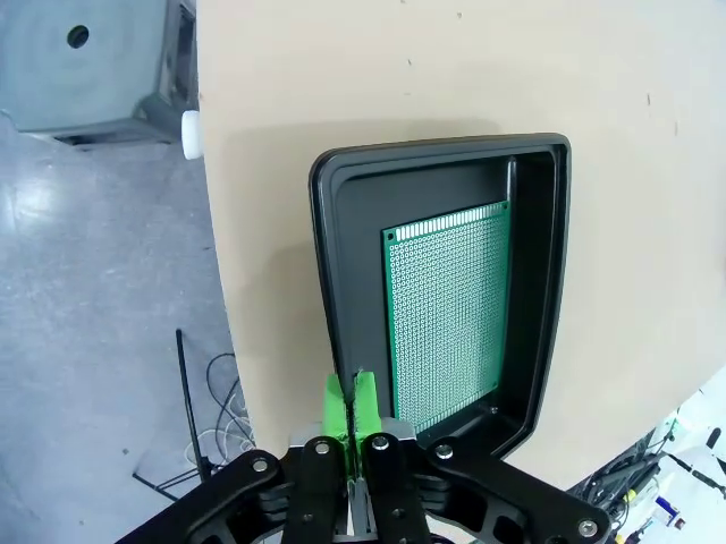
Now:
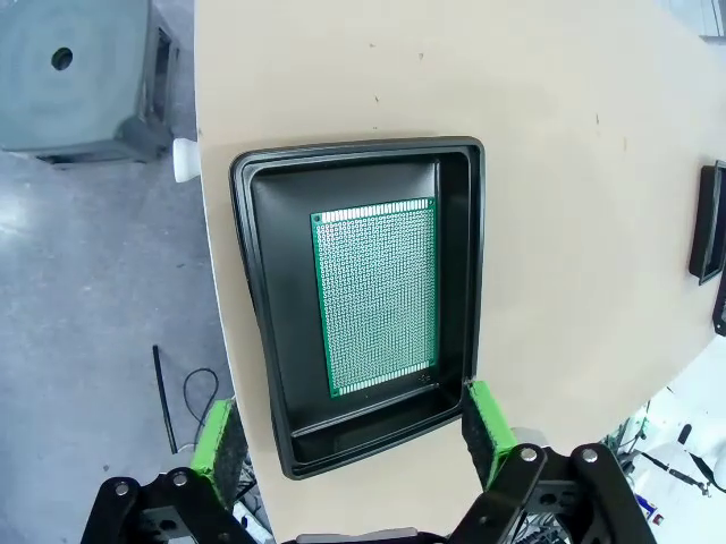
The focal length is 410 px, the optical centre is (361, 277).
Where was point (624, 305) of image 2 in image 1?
[668, 304]
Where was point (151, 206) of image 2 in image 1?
[176, 189]
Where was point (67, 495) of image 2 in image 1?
[86, 478]
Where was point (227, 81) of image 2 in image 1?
[237, 40]
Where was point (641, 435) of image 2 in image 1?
[670, 437]
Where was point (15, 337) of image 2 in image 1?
[36, 320]
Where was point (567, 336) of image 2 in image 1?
[611, 336]
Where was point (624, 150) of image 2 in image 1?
[675, 136]
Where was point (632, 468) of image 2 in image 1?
[658, 470]
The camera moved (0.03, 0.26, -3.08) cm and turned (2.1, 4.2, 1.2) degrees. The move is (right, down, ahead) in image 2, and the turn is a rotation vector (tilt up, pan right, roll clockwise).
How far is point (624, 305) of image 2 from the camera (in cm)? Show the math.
Match in image 1: (668, 304)
Lens distortion: too large to triangulate
Depth ≈ 40.0 cm
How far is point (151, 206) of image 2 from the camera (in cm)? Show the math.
Match in image 1: (176, 189)
Lens distortion: too large to triangulate
Depth ≈ 92.4 cm
